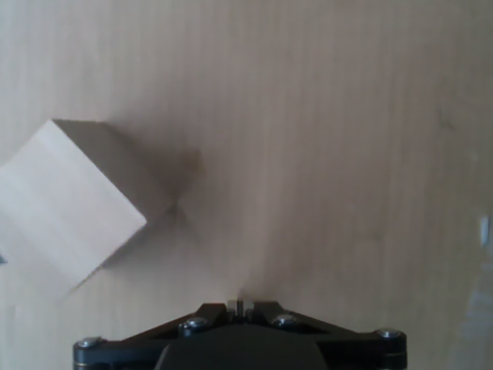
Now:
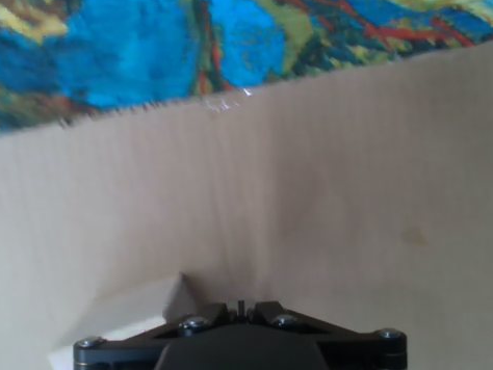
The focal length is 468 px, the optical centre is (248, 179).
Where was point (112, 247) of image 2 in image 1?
out of view
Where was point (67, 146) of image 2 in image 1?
out of view
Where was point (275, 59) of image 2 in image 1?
out of view
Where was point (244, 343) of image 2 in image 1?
on the gripper
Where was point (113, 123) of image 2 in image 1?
out of view
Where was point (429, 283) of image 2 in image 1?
[201, 215]
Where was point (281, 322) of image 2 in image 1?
on the gripper
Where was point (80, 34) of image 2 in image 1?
out of view
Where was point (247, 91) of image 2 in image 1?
out of view
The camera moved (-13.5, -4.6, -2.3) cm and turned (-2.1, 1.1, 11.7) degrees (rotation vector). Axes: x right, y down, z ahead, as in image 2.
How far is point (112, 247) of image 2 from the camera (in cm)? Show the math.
Same point in image 1: out of view, so can't triangulate
Estimated depth ≈ 28.0 cm
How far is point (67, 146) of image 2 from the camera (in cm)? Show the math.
Same point in image 1: out of view, so can't triangulate
Estimated depth ≈ 27.3 cm
